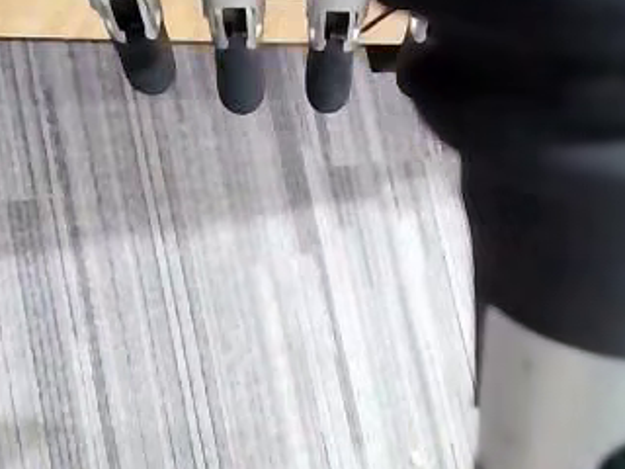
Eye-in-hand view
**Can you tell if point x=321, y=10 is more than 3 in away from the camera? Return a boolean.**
True

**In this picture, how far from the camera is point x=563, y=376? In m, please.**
Around 0.069 m

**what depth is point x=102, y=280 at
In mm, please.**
Around 633 mm

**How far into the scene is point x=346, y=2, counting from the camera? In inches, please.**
Around 5.9 in

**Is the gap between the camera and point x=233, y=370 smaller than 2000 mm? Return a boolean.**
True

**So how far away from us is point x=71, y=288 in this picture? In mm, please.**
Around 616 mm

